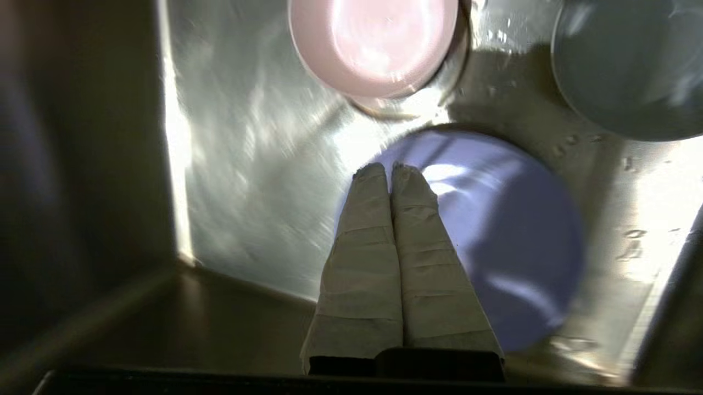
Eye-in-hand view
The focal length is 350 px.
What's the straight distance from pixel column 374, row 72 over to pixel column 534, row 320 in mm? Answer in a sentence. -> The distance is about 245mm.
the depth at pixel column 356, row 32 in mm? Answer in a sentence. -> That's 285mm.
Does pixel column 505, row 305 lie beyond 100mm of the camera? (Y/N) -> Y
What's the z-distance of pixel column 1, row 175 from the camera in mm? Answer in a sentence. -> That's 271mm.
How far is pixel column 374, row 72 from where the picture was taken in mm? Tell me briefly. -> Close to 284mm.
Give me the range from the camera to pixel column 80, row 329. (in mm) Tell me briefly. -> About 336mm.
What is the true 3D distance from pixel column 535, row 331 to pixel column 356, row 32 in mm? Answer in a sentence. -> It's about 290mm.
How far is pixel column 1, row 175 located from pixel column 505, row 305 in mm? Tell me briefly. -> Straight line: 420mm.
